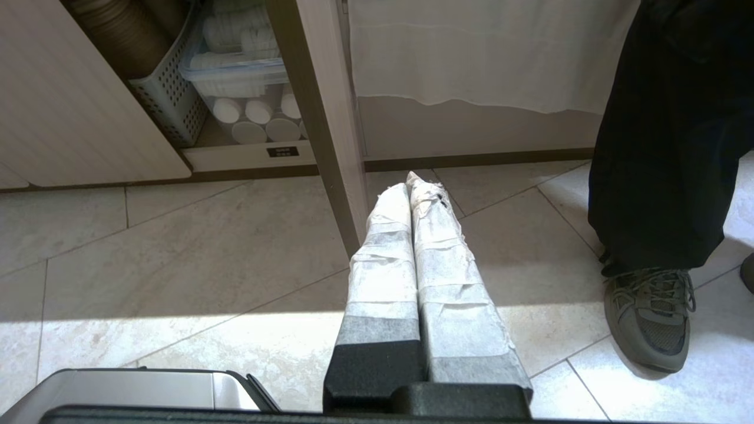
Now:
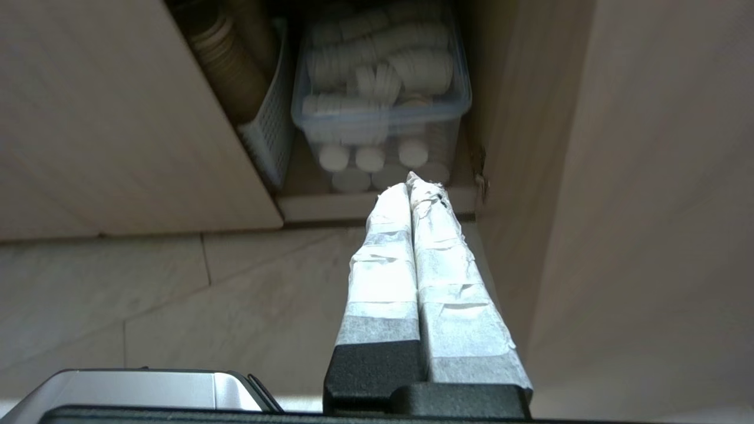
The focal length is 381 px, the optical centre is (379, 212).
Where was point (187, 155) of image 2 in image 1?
[86, 101]
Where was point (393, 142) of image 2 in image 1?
[277, 96]
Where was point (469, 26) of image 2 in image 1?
out of view
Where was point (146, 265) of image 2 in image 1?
[73, 213]
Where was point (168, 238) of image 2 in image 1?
[95, 190]
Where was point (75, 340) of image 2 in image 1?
[2, 275]
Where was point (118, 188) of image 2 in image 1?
[33, 136]
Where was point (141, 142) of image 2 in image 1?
[42, 89]
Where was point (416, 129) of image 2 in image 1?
[283, 80]
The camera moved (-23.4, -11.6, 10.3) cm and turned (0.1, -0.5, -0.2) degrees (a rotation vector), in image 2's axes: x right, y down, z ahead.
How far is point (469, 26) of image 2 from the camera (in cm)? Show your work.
Match in image 1: out of view, so can't triangulate
Estimated depth ≈ 67.6 cm
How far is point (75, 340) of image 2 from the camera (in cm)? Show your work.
Match in image 1: (2, 275)
Lens distortion: small
With the camera's turn undone = (2, 275) rotated by (-0.1, 0.5, 0.2) degrees = (8, 274)
Shift in x = 8 - 75 = -67 px
Pixels from centre = 8 - 379 = -371 px
Depth = (focal length * move right - pixels from centre * move ahead) / shift = (381 * (-23.4) - (-371) * 10.3) / (-67) = (-8915.4 - (-3821.3)) / (-67) = -5094.1 / (-67) = 76.0 cm
